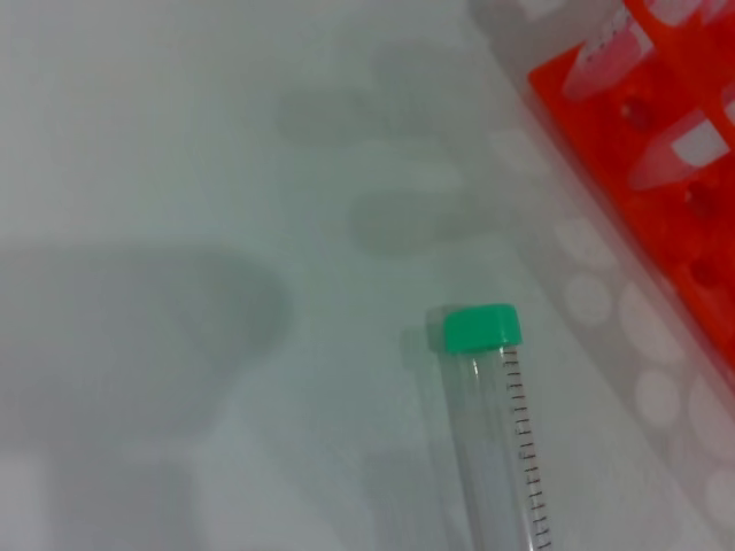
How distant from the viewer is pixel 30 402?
0.534 feet

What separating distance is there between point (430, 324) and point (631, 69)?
0.097 m

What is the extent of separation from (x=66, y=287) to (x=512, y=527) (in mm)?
130

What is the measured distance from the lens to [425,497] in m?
0.185

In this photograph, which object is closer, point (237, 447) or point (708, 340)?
point (237, 447)

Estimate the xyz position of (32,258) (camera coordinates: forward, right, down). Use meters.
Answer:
(0.172, -0.080, -0.005)

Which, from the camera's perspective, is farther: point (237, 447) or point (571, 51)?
point (571, 51)

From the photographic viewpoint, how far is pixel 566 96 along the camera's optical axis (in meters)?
0.226

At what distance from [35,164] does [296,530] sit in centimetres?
11.3

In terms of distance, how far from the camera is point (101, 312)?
0.173m

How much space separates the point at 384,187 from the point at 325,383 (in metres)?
0.062

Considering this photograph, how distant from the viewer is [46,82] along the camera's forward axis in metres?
0.185

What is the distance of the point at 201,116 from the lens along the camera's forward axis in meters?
0.196

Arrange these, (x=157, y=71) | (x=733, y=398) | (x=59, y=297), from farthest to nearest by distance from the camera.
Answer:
(x=733, y=398) → (x=157, y=71) → (x=59, y=297)

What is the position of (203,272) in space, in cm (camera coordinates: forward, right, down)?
(18.4, -4.1, -0.2)

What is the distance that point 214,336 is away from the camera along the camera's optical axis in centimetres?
18.0

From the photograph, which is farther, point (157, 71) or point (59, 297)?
point (157, 71)

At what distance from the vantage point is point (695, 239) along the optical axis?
22.4cm

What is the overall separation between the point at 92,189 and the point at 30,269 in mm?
25

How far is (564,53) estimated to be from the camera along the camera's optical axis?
227mm

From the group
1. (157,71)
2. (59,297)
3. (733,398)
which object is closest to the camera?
(59,297)

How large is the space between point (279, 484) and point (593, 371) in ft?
0.329

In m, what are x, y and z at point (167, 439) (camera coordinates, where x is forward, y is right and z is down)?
(0.169, -0.046, 0.039)
